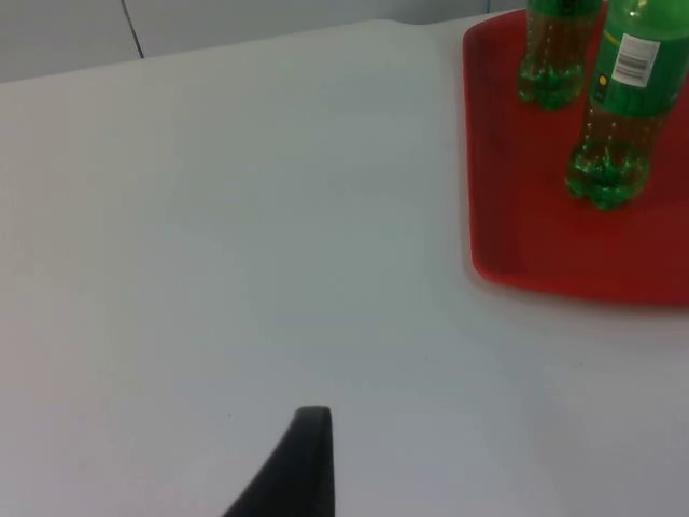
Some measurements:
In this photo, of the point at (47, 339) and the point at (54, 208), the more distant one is the point at (54, 208).
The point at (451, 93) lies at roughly 64.9 cm from the camera.
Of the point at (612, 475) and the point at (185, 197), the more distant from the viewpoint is the point at (185, 197).
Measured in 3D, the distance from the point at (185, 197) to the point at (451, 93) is 27.6 cm.
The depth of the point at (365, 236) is 53.4 cm.
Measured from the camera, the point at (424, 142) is 60.3 cm away.
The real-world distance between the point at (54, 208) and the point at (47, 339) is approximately 14.0 cm.
